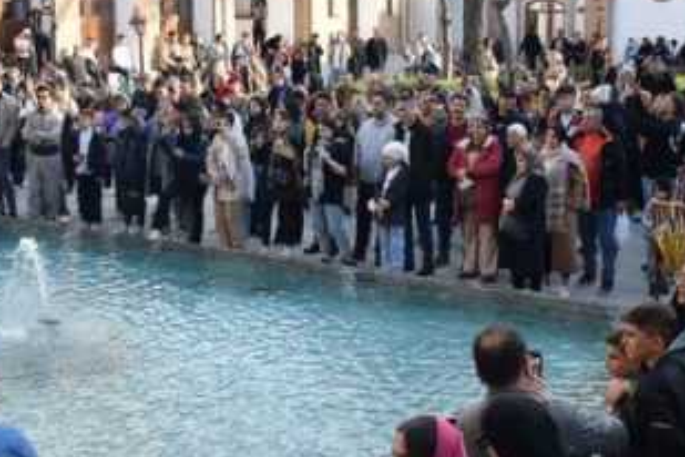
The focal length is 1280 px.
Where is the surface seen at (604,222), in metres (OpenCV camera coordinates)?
(2.38, -0.05, 11.63)

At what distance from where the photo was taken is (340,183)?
12876 mm

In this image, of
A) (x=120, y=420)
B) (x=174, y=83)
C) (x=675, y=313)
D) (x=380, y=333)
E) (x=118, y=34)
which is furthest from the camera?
(x=118, y=34)

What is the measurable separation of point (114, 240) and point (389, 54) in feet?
69.2

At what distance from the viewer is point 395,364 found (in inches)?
387

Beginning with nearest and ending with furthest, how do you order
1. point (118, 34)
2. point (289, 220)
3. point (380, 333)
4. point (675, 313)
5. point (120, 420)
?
point (675, 313), point (120, 420), point (380, 333), point (289, 220), point (118, 34)

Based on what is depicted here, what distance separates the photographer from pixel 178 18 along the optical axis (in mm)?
30193

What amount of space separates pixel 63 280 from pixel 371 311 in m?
3.37

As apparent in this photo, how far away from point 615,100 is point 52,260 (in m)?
6.40

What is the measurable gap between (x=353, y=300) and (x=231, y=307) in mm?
1138

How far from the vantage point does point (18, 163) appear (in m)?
17.3

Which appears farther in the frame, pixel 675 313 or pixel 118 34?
pixel 118 34

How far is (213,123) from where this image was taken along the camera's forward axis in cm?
1360

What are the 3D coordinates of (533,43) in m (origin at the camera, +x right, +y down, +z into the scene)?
(4.50, -4.37, 30.01)

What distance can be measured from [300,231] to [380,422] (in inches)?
206

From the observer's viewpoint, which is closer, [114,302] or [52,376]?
[52,376]

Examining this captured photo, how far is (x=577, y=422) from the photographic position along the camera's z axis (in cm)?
451

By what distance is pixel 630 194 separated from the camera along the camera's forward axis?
12.2 metres

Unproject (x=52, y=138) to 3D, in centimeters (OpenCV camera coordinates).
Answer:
(-348, -108, 1531)

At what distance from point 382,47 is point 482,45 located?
5.94 m

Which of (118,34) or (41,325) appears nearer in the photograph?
(41,325)

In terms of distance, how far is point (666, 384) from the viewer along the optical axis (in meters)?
4.58

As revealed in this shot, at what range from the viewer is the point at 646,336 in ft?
15.9
